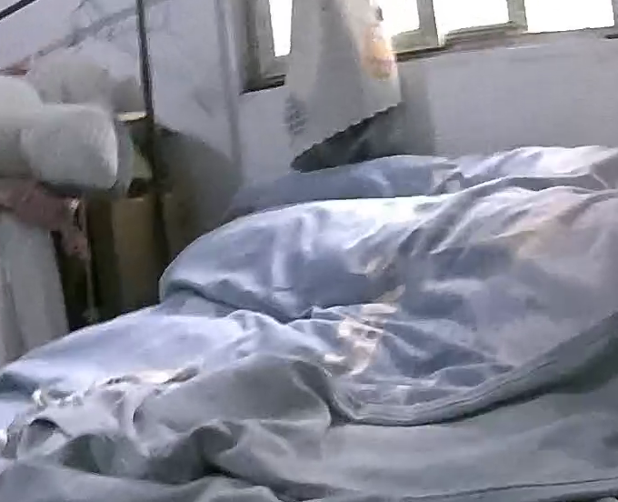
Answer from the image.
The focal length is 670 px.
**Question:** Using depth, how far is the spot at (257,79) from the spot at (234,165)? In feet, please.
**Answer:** 0.8

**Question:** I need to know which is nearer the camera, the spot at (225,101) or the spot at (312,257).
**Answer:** spot at (312,257)

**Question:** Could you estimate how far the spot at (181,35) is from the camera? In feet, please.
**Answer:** 5.8

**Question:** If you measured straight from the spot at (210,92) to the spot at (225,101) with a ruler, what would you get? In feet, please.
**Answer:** 0.2

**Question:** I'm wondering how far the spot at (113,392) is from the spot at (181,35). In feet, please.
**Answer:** 4.2

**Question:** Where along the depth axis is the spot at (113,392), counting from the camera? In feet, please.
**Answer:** 2.4

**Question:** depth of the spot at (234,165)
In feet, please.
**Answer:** 5.6

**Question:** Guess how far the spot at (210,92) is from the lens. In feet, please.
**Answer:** 5.7

